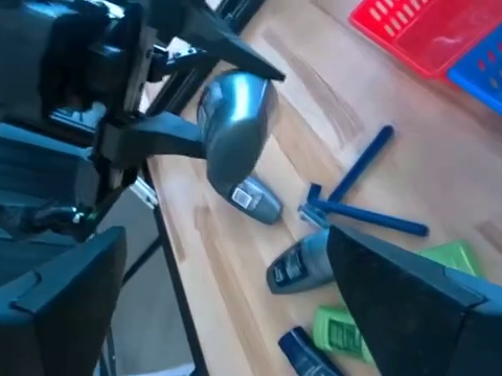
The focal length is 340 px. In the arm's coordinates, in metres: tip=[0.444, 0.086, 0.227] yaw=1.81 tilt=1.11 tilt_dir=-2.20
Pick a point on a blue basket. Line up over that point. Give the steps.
Blue basket: at (495, 72)
Spot straight below the gripper: (477, 291)
Error right in the image ≈ 0.055 m
Error up in the image ≈ 0.145 m
Image right, in the arm's axes = (cos(yaw), sin(yaw)) = (cos(1.81), sin(1.81)) = (-0.237, 0.972)
Image up, in the arm's axes = (-sin(yaw), cos(yaw)) = (-0.972, -0.237)
Move = error right * image right + error up * image up = 0.055 * (-0.237, 0.972) + 0.145 * (-0.972, -0.237) = (-0.154, 0.019) m
New position = tip + move = (0.444, 0.086) + (-0.154, 0.019) = (0.290, 0.105) m
Distance to move = sqrt((-0.154)^2 + 0.019^2) = 0.155 m
Lined up before moving (within 0.02 m)? 0.155 >= 0.02, so no
